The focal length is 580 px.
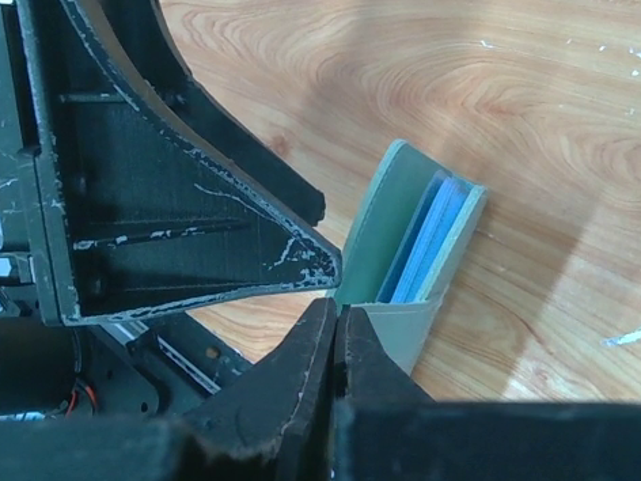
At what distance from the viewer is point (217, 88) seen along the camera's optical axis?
37.0cm

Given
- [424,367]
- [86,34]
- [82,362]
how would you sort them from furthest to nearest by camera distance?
[82,362] → [424,367] → [86,34]

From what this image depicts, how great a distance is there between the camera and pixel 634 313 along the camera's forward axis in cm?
21.6

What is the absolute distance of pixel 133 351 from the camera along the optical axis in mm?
377

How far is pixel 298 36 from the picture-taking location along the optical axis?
1.103 feet

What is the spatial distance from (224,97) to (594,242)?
0.772 feet

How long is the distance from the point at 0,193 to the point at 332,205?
0.169 metres

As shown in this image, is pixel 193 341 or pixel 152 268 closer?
pixel 152 268

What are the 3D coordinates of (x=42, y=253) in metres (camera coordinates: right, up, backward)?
(-0.074, -0.004, -0.162)

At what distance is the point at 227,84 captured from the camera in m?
0.365

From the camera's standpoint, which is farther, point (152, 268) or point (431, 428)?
point (152, 268)

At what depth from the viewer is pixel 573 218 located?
234 mm

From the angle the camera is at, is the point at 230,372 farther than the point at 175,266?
Yes

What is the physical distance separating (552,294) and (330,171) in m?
0.131

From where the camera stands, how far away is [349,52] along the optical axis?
1.026 ft

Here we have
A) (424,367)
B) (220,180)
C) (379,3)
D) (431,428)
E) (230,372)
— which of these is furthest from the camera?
(230,372)

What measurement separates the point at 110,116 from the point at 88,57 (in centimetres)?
1.5

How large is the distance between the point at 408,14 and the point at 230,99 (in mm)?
124

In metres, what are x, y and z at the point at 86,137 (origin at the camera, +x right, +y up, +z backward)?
(-0.062, 0.027, -0.159)

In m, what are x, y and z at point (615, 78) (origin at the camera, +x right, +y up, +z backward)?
(0.122, 0.067, -0.231)

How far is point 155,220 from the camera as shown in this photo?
17.0 centimetres

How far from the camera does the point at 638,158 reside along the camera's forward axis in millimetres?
222

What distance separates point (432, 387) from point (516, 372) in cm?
4.0
